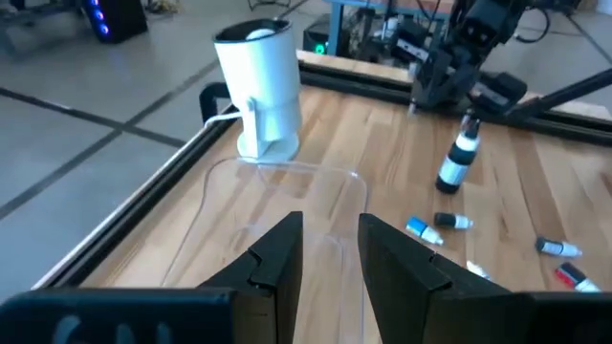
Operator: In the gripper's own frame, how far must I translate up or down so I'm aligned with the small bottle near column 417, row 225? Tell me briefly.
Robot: The gripper should go 5.7 inches down.
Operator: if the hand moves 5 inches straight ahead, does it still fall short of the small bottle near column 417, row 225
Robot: Yes.
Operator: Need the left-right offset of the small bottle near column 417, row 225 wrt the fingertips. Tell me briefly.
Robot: 5.1 inches to the right or so.
